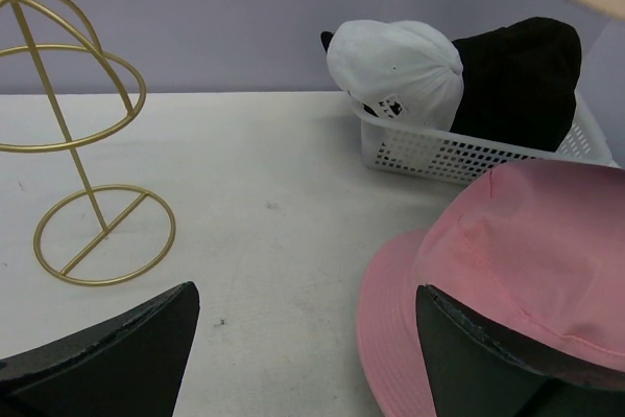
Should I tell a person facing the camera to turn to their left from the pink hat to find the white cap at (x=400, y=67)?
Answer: No.
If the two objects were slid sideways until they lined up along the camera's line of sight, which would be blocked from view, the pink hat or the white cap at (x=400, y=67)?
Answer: The white cap.
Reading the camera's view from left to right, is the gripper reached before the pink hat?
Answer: Yes.
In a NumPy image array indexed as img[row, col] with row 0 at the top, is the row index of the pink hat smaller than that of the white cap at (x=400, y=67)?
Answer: No.
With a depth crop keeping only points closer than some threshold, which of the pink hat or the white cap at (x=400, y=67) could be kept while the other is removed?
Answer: The pink hat.
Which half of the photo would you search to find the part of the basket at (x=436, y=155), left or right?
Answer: Right.
